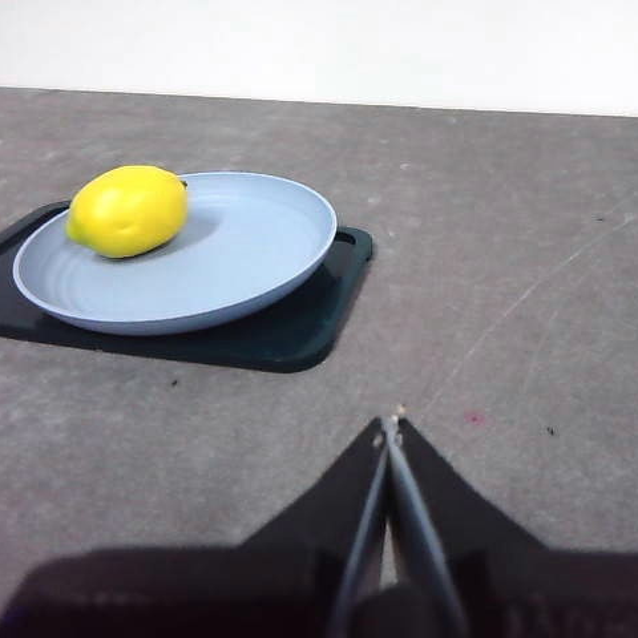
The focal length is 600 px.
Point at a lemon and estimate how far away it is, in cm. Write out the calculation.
Position in the image: (129, 212)
Edges: (126, 166), (126, 255)
Size in pixels = 255 - 166 = 89 px
Physical size ≈ 5.9 cm
Depth = focal length · physical size / size in pixels = 600 · 5.9 / 89 = 39.8 cm
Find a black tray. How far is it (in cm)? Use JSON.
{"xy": [291, 335], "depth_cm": 34.9}
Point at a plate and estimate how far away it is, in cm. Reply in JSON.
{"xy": [255, 235], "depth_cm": 43.4}
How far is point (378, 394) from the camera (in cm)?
31.7
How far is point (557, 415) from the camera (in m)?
0.30
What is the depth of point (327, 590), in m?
0.07
